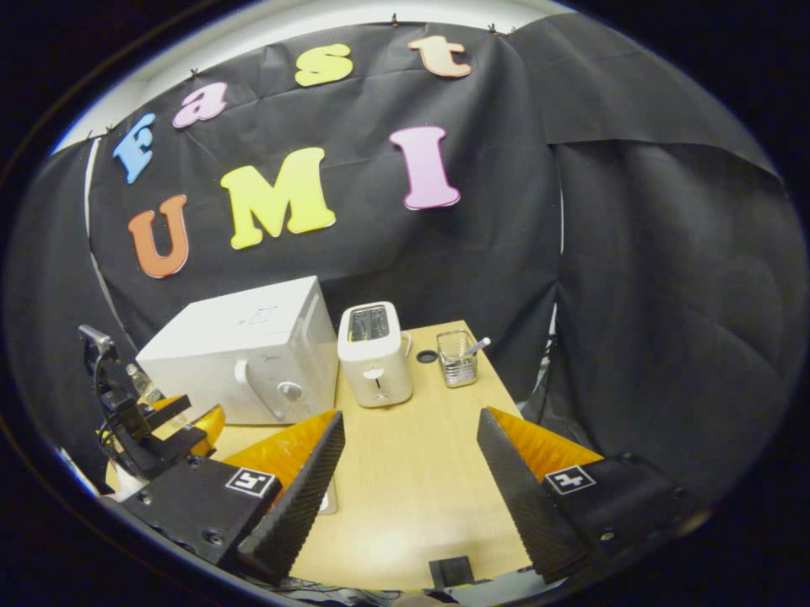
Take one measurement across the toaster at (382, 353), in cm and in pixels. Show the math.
True size: about 12.9 cm
Edges: (338, 357), (408, 352)
Size in pixels = sqrt((408 - 338)^2 + (357 - 352)^2) = 70 px
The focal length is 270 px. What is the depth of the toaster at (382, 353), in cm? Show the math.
Depth = focal length * true size / size in pixels = 270 * 12.9 / 70 = 49.8 cm
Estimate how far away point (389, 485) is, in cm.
35.8
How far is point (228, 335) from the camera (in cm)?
41.6
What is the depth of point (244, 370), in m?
0.379
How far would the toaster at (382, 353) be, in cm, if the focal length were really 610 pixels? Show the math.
Depth = focal length * true size / size in pixels = 610 * 12.9 / 70 = 112.4 cm
